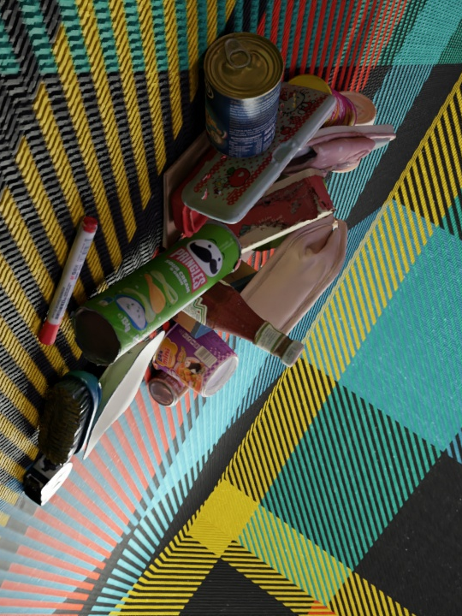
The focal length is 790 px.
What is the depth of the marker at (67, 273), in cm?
74.6
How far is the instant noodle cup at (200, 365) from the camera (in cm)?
122.8
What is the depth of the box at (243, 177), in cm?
87.6
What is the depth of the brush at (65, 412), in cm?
93.2
